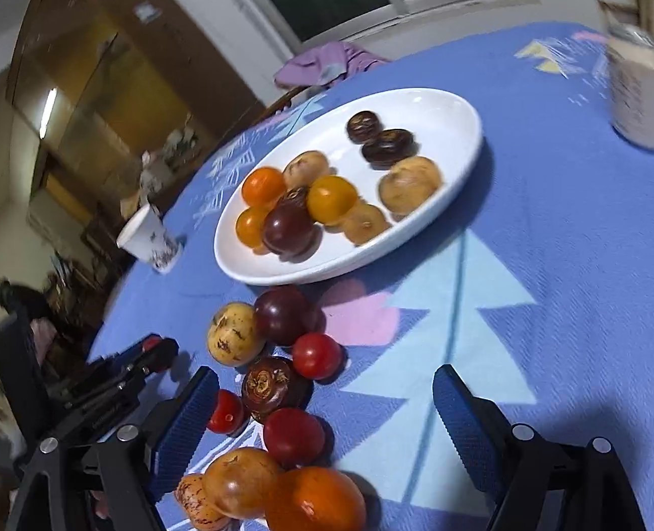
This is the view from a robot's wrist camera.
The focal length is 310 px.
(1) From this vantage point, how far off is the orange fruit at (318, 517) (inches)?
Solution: 3.5 inches.
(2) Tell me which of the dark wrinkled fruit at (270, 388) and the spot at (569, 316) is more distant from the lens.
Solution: The dark wrinkled fruit at (270, 388).
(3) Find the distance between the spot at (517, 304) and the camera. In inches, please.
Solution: 5.4 inches.
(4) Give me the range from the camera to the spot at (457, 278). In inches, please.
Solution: 6.5 inches.
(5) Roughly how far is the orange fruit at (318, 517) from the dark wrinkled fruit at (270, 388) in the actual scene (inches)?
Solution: 3.2 inches.
